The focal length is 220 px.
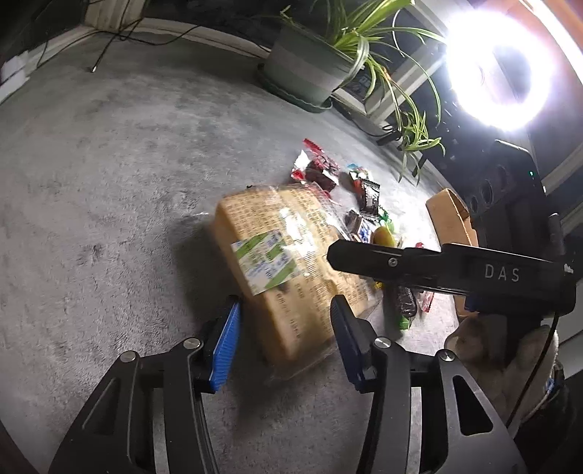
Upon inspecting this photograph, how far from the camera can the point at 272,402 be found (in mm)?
114

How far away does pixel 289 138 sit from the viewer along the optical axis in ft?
0.82

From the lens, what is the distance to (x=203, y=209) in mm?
152

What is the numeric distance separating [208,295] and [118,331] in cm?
6.0

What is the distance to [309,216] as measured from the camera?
0.480 ft

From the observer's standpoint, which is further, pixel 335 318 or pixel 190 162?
pixel 190 162

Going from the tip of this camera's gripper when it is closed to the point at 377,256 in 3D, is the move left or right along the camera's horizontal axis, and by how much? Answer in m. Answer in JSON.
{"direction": "right", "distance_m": 0.049}

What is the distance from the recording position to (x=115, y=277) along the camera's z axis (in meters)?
0.10

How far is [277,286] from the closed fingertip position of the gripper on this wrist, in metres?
0.02

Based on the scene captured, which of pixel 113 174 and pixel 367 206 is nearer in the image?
pixel 113 174

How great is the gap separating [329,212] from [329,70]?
24.7 centimetres

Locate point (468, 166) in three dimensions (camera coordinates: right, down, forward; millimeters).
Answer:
(647, -272, 576)

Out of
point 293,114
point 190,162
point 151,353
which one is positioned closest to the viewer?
point 151,353

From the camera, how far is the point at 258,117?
24.0 cm

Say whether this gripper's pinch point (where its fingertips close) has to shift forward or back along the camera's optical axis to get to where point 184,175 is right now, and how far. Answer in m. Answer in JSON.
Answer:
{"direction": "forward", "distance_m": 0.025}

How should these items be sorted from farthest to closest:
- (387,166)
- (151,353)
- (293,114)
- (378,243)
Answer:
(387,166) > (293,114) > (378,243) > (151,353)

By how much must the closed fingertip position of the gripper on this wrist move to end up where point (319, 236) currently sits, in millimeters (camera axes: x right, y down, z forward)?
(20, -38, 11)

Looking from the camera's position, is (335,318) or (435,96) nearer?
(335,318)

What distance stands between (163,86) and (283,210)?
0.736 ft

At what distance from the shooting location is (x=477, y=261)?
0.228ft

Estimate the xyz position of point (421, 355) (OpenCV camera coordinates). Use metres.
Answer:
(0.052, 0.044, 0.068)

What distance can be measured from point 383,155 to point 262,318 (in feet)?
1.36

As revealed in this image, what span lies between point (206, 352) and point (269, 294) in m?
0.05

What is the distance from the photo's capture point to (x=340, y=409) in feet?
0.43

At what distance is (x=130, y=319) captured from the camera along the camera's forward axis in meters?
0.10

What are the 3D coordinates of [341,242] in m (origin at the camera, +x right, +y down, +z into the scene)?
(0.031, 0.000, 0.127)

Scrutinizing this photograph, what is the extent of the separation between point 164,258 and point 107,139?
0.12 meters
